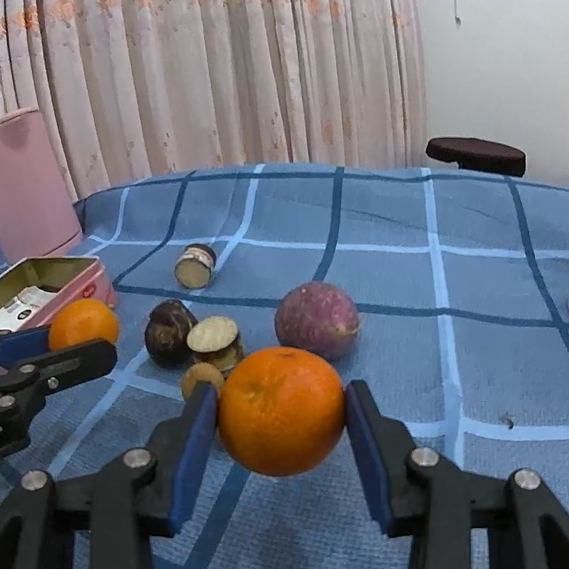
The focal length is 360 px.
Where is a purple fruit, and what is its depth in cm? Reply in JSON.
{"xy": [316, 318], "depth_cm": 19.9}
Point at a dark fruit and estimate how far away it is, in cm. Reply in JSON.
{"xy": [170, 323], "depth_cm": 22.8}
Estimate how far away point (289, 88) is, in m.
1.34
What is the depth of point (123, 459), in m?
0.07
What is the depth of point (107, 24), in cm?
78.7
